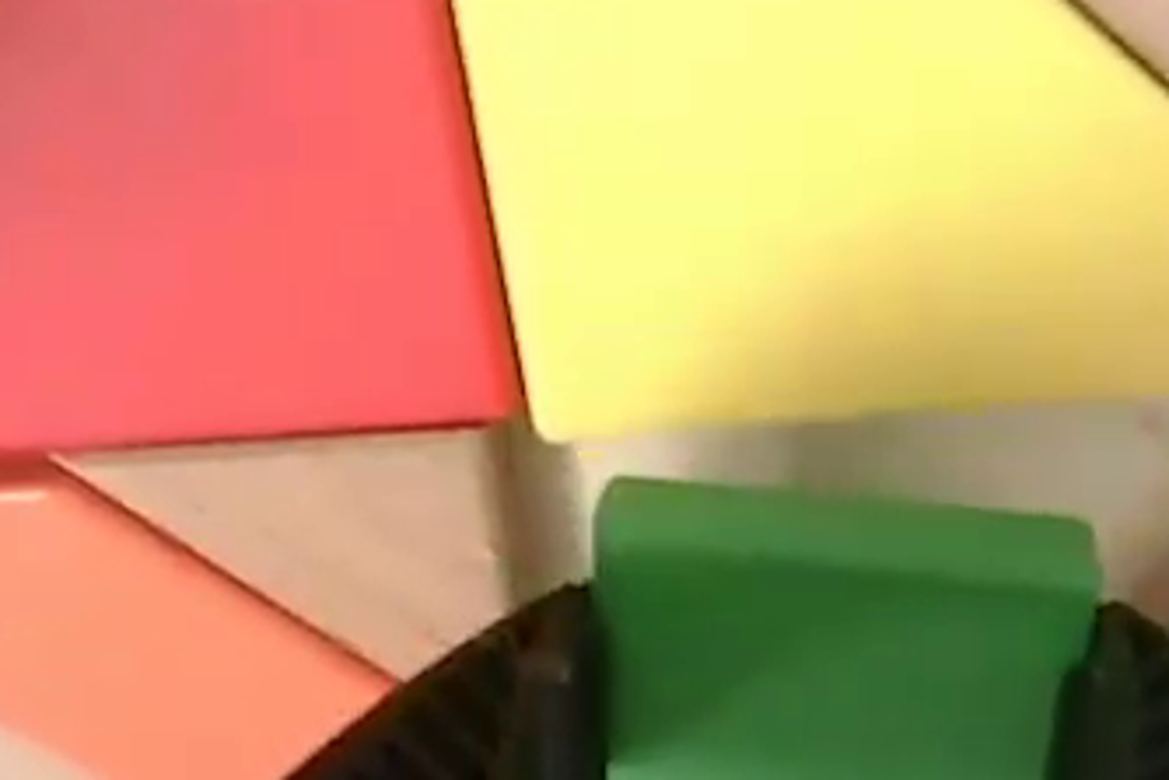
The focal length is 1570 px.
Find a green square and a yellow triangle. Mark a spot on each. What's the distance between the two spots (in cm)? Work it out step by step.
Green square: pixel (834, 666), depth: about 11.8 cm
Yellow triangle: pixel (820, 159), depth: about 11.3 cm
Gap in the image plane: about 3.7 cm
Depth gap = 11.8 - 11.3 = 0.5 cm
Total distance = sqrt(gap in the image plane^2 + depth gap^2) = sqrt(3.7^2 + 0.5^2) = 3.7 cm
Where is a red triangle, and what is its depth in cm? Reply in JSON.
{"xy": [152, 187], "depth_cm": 11.5}
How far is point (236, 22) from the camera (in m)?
0.110
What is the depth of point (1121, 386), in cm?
12.0
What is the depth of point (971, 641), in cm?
11.6
